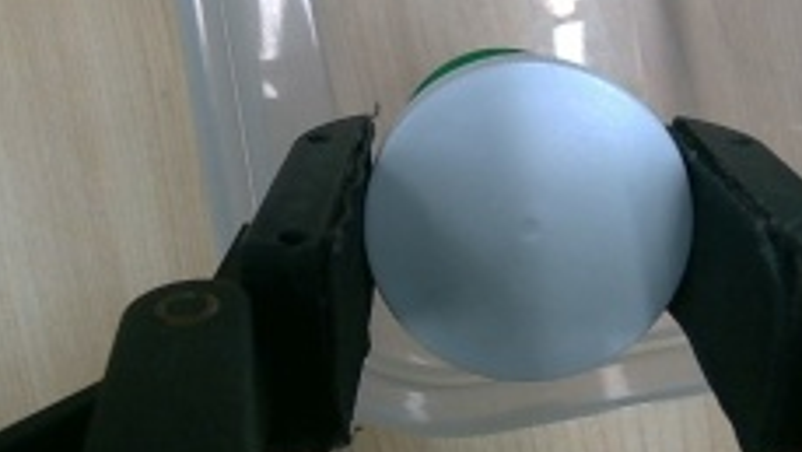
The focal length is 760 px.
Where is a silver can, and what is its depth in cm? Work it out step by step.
Position in the image: (523, 222)
Opposite edges: (377, 169), (683, 271)
Size in pixels = √((683 − 377)² + (271 − 169)²) = 323 px
Actual size ≈ 3.9 cm
Depth = focal length × actual size ÷ size in pixels = 760 × 3.9 ÷ 323 = 9.2 cm
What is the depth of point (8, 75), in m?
0.205
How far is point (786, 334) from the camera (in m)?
0.073
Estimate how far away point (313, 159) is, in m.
0.092
